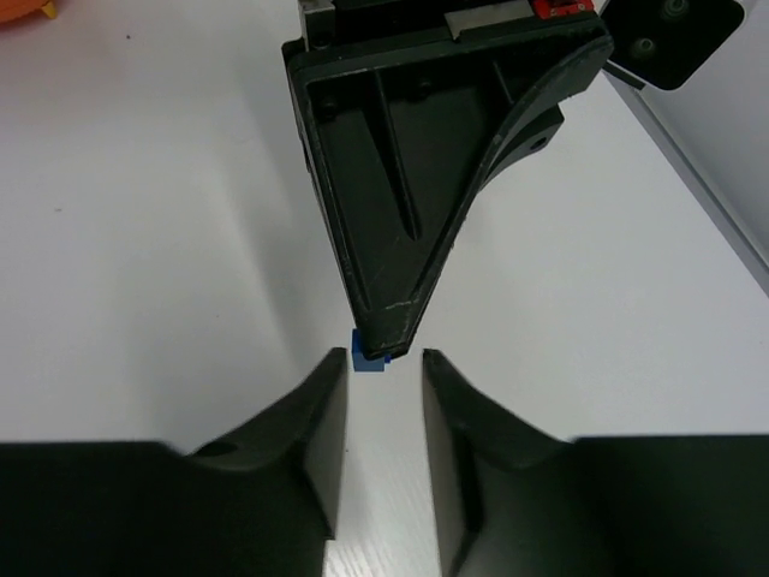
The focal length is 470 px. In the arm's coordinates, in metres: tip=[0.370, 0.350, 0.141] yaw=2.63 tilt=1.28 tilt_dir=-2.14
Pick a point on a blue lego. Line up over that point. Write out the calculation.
Blue lego: pixel (362, 366)
Going straight down, the gripper lands at: (384, 363)
Error right in the picture ~ -0.007 m
Error up in the picture ~ -0.003 m
Picture right, in the arm's axes = (cos(yaw), sin(yaw)) = (cos(2.63), sin(2.63)) = (-0.872, 0.490)
Picture up, in the arm's axes = (-sin(yaw), cos(yaw)) = (-0.490, -0.872)
Move = error right * picture right + error up * picture up = -0.007 * (-0.872, 0.490) + (-0.003) * (-0.490, -0.872) = (0.008, -0.001) m
Target = tip + move = (0.370, 0.350) + (0.008, -0.001) = (0.378, 0.349) m
Distance to move = sqrt(0.008**2 + (-0.001)**2) = 0.008 m
Lined up before moving (within 0.02 m)? 0.008 < 0.02, so yes
